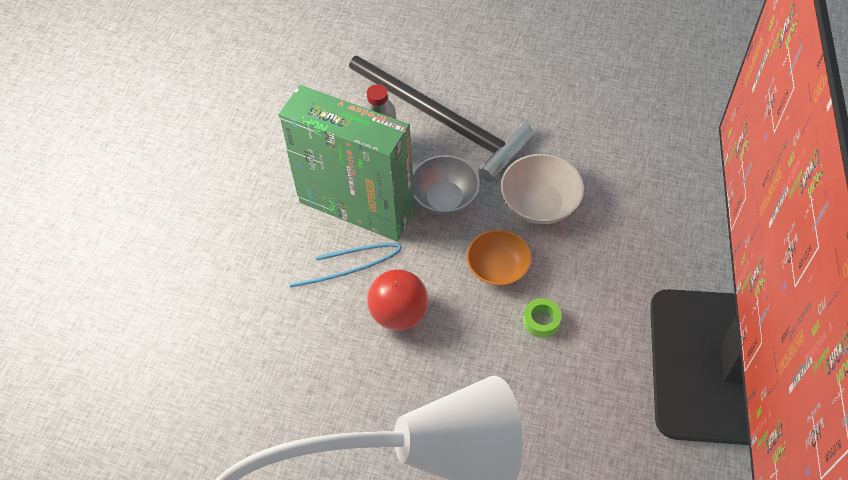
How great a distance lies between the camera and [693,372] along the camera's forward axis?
1.28 metres

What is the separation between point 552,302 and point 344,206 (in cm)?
33.0

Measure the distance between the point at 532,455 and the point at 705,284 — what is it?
35.9 centimetres

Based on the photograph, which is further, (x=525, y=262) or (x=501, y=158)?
(x=501, y=158)

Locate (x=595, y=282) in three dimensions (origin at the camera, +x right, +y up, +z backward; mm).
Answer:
(244, -60, -1371)

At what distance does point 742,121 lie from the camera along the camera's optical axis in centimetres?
121.9

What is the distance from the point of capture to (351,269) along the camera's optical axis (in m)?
1.39

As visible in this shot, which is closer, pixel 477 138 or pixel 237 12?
pixel 477 138

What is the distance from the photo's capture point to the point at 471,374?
129.9cm

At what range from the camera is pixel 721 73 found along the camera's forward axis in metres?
1.58

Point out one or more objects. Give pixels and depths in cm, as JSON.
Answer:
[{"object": "box", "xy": [349, 161], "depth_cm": 129.9}, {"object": "monitor", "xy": [771, 267], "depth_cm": 105.5}]

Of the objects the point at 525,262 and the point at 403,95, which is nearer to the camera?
the point at 525,262

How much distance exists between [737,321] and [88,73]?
110.5 centimetres

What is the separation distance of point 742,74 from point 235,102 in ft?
2.59

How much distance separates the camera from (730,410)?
1251mm

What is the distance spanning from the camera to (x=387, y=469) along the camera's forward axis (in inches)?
48.44

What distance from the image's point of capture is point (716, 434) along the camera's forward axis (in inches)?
48.57

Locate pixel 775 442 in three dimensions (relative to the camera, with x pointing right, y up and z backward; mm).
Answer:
(365, -210, -1002)
